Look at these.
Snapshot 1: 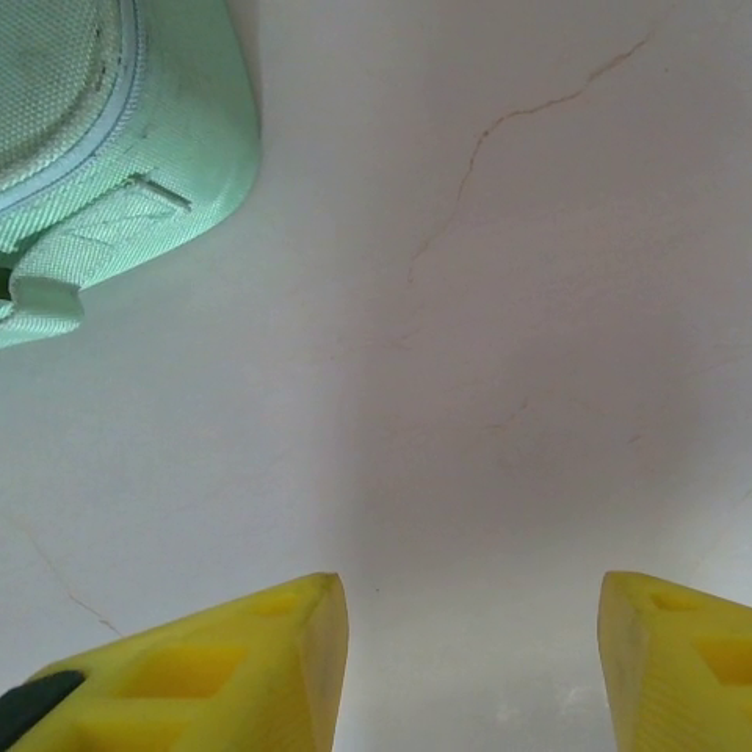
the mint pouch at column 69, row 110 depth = 0.159 meters
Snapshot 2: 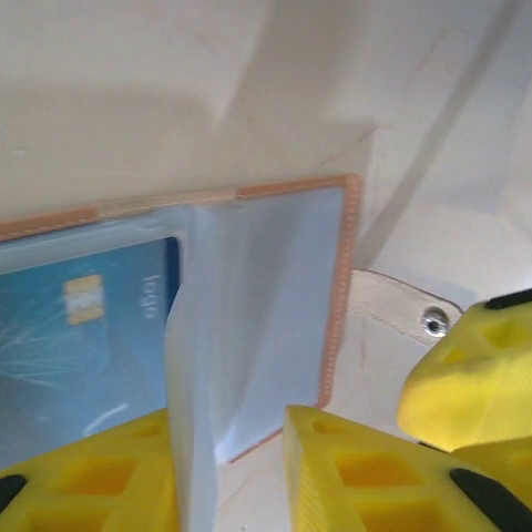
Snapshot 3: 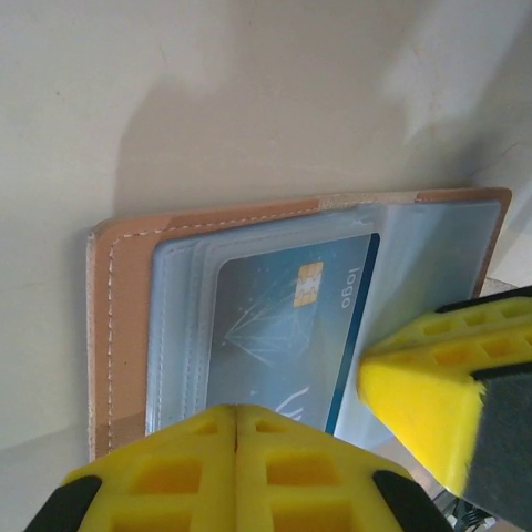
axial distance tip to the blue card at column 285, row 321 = 0.021 meters
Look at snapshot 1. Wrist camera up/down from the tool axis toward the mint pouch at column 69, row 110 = up
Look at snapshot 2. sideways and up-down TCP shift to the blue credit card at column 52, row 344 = left 0.041 meters, up 0.014 meters
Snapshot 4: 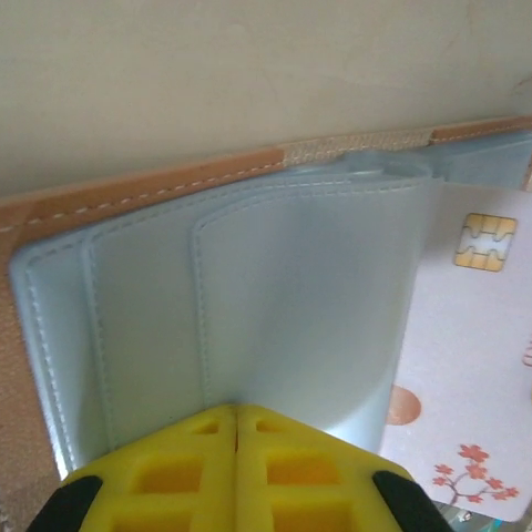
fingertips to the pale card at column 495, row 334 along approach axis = 0.012 meters
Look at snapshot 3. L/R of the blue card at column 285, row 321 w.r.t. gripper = right
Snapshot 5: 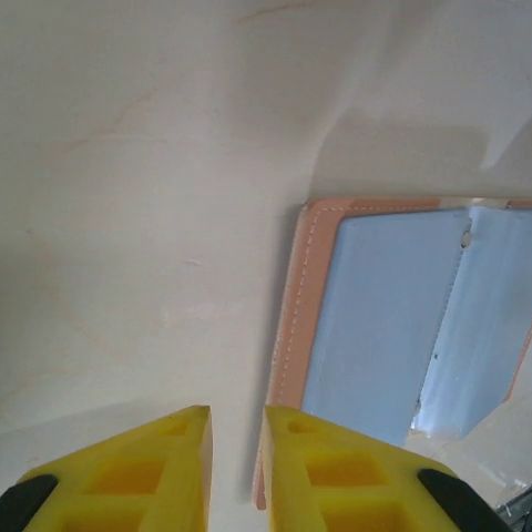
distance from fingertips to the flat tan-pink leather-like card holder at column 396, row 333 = 0.074 meters
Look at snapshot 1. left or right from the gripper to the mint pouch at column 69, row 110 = left
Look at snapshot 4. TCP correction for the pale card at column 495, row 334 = right 0.058 meters, up 0.016 meters
